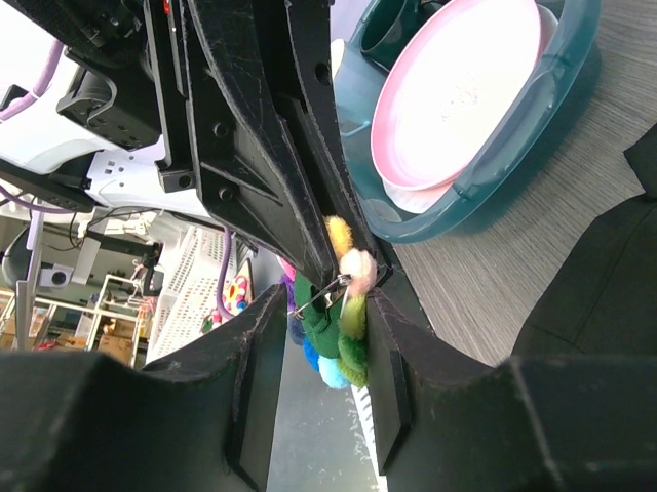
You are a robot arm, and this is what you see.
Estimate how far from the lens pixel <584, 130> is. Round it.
~31 cm
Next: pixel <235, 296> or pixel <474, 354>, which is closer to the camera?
pixel <474, 354>
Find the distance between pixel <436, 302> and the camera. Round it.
~38 cm
